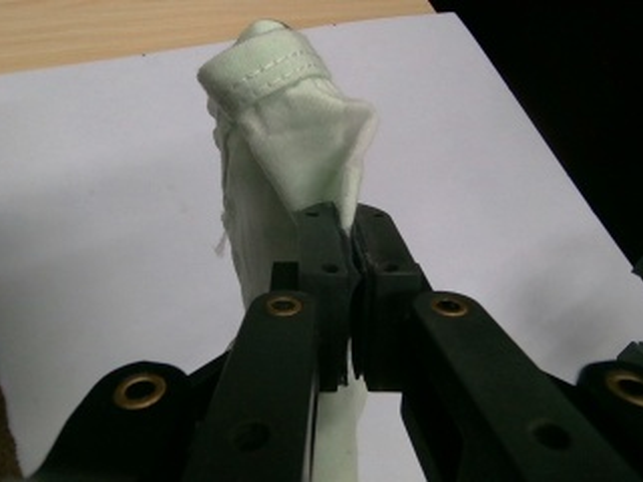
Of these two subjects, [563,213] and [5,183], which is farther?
[563,213]

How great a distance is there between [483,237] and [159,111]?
0.310 meters

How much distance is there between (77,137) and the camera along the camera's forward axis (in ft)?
1.000

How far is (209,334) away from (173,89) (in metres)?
0.199

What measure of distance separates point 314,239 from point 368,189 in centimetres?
30.1

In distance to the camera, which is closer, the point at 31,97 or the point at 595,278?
the point at 31,97

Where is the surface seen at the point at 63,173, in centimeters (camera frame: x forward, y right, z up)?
(29.2, -17.7, 4.6)

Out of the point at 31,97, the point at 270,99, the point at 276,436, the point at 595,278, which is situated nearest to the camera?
the point at 276,436

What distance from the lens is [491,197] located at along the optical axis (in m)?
0.445

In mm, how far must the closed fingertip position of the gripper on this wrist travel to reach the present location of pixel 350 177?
19

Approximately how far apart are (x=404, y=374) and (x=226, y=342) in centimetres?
22.9

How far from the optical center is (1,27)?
0.315 meters

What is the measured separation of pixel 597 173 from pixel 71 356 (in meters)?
0.668

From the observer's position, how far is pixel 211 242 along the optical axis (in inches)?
12.43

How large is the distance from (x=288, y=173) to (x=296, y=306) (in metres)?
0.053

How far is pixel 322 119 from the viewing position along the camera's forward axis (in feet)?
0.382

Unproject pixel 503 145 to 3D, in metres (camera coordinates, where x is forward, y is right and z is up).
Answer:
(0.483, 0.199, 0.105)

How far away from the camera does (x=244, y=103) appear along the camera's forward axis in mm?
113

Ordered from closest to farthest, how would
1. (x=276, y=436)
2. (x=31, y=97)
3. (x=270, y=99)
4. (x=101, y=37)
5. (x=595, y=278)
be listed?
(x=276, y=436)
(x=270, y=99)
(x=31, y=97)
(x=101, y=37)
(x=595, y=278)

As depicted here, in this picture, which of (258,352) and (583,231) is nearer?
(258,352)

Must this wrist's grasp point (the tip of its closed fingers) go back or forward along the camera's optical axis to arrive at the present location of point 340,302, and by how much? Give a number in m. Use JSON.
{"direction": "back", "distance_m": 0.028}

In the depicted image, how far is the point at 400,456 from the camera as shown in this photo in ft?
1.024

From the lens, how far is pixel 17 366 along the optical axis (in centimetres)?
24.4

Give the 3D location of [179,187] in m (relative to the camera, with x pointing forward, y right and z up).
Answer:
(0.322, -0.105, 0.040)

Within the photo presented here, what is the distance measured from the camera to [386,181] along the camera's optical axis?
40.1cm

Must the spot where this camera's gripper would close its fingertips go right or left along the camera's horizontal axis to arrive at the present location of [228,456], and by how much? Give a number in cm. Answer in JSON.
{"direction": "left", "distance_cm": 1.7}

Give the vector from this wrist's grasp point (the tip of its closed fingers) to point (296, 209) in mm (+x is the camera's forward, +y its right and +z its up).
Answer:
(6, -14, 10)
